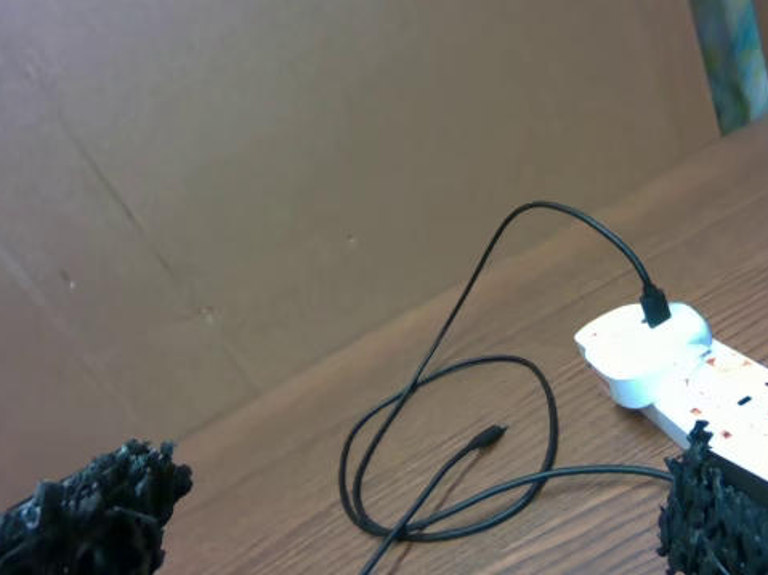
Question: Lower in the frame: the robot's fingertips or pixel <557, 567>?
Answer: pixel <557, 567>

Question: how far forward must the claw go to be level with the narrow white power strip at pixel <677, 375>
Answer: 18.1 cm

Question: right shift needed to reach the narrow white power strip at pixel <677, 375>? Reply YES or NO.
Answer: YES

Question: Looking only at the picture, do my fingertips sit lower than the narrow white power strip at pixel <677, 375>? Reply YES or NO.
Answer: YES

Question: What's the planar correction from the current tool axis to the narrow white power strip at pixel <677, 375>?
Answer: 14.5 cm to the right / 10.2 cm down

